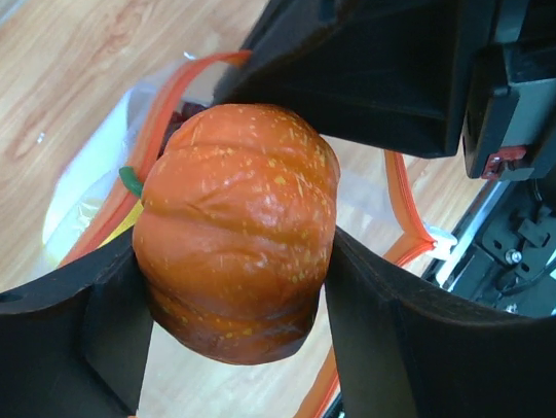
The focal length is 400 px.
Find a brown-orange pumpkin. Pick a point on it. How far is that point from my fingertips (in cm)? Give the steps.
Where the fingertips would meet: at (242, 227), depth ≈ 14.9 cm
Brown-orange pumpkin: at (234, 228), depth ≈ 9.6 cm
Ahead = object depth − fingertip depth = 9.6 − 14.9 = -5.3 cm
Right of the fingertips ≈ -0.2 cm
Down from the fingertips ≈ -0.6 cm
Distance = √(ahead² + right² + down²) = √((-5.3)² + (-0.2)² + (-0.6)²) = 5.3 cm
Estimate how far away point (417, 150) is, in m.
0.119
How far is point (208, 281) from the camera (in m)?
0.096
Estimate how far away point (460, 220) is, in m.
0.391
